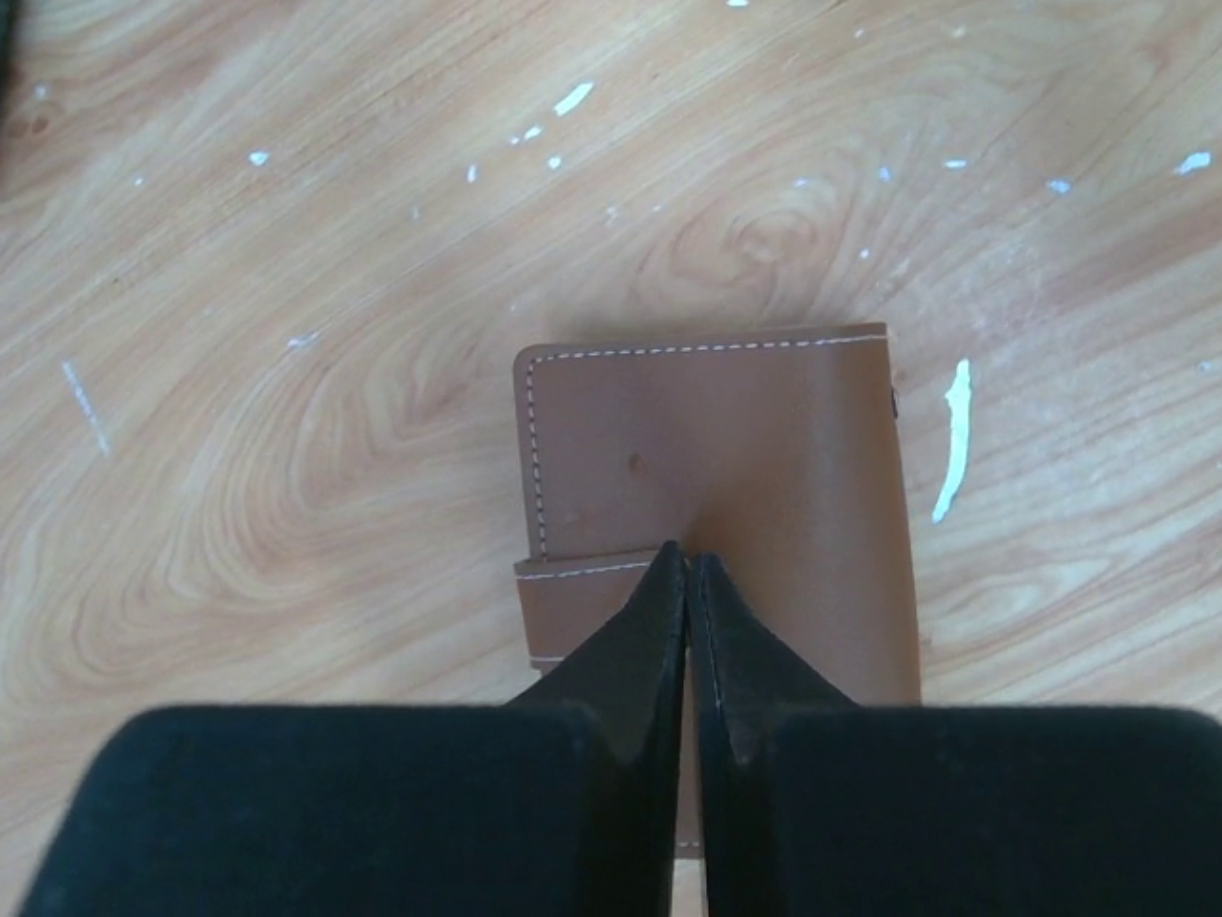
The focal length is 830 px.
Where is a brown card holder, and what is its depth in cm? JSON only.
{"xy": [703, 440], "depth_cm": 15.2}
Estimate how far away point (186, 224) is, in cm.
18.0
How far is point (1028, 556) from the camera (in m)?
0.17
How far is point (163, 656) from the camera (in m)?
0.20
